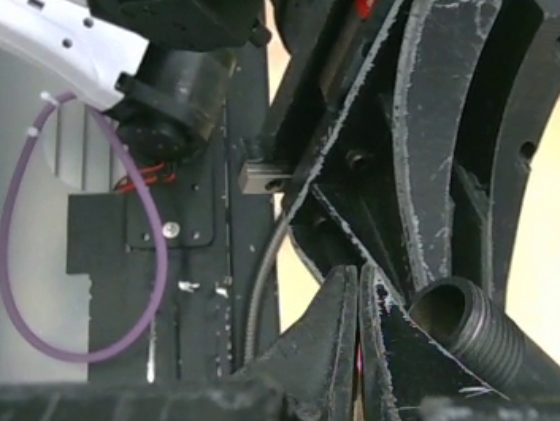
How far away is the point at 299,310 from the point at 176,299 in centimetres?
10.0

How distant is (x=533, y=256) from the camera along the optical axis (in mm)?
542

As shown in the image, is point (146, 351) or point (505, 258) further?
point (146, 351)

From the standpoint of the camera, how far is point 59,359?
506mm

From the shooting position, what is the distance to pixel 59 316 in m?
0.515

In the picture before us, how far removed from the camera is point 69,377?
1.653 ft

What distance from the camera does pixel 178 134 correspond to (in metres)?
0.434

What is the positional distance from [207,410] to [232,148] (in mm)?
531

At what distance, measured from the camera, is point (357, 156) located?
182 millimetres

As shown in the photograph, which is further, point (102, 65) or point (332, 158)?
point (102, 65)

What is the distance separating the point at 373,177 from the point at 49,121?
431 millimetres

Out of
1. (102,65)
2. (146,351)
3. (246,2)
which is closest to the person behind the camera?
(246,2)

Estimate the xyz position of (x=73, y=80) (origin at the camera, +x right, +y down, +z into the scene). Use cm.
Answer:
(-12.7, -8.1, 40.8)

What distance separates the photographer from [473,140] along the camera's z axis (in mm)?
174

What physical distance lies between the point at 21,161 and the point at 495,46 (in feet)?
1.518

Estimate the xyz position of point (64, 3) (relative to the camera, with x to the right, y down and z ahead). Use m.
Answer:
(-0.125, -0.121, 0.383)

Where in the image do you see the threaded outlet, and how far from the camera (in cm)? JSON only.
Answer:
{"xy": [479, 334], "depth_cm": 13.1}

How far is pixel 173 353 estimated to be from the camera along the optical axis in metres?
0.512
